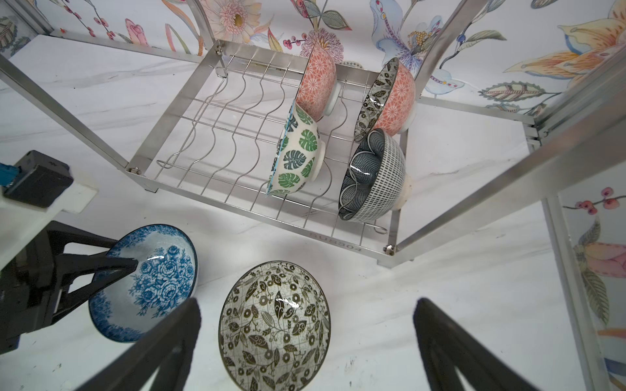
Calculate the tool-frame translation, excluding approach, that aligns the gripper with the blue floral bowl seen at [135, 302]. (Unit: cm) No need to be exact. left 21 centimeters, then down 16 centimeters
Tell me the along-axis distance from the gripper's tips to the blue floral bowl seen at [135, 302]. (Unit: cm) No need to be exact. approximately 12 centimeters
